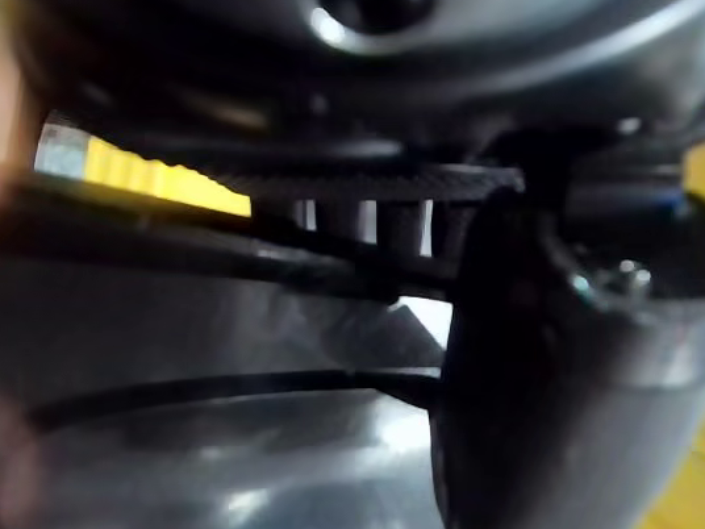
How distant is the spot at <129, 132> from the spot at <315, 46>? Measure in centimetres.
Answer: About 3.0 cm.
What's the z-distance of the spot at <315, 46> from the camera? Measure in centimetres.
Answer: About 4.4 cm.
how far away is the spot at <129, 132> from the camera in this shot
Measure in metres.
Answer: About 0.057 m.
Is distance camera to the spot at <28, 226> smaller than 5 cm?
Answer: No.
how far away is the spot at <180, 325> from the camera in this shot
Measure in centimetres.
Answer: About 10.3 cm.
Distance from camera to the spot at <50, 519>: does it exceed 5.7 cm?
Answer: Yes.
